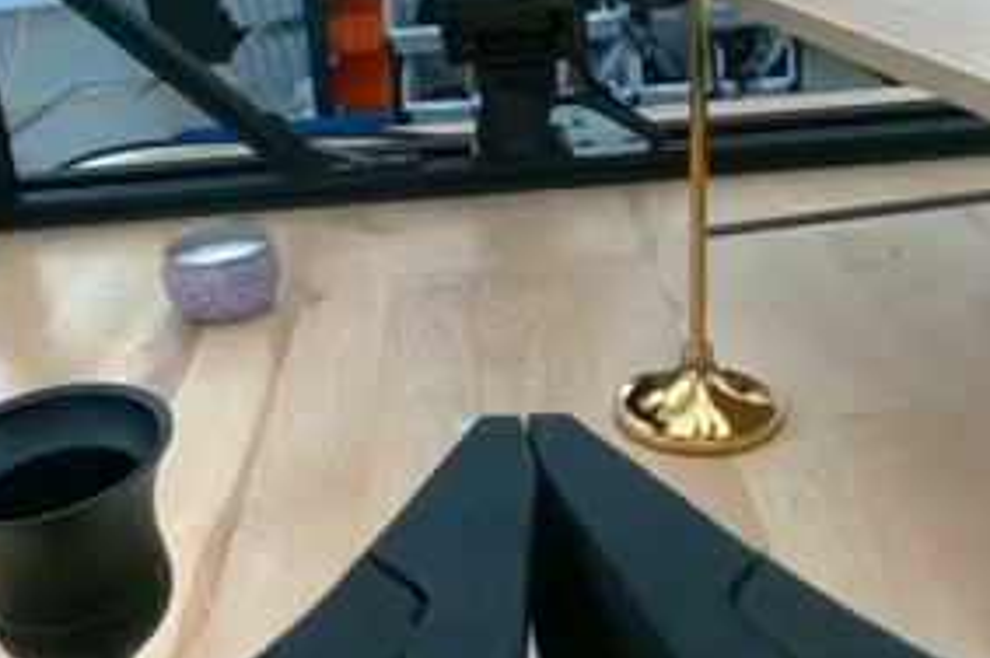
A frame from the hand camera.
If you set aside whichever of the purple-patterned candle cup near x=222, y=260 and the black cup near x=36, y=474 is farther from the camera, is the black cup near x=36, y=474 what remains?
yes

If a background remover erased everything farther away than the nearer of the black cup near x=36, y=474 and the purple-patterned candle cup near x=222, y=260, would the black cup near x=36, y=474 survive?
yes

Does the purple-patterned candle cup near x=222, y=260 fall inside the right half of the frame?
no

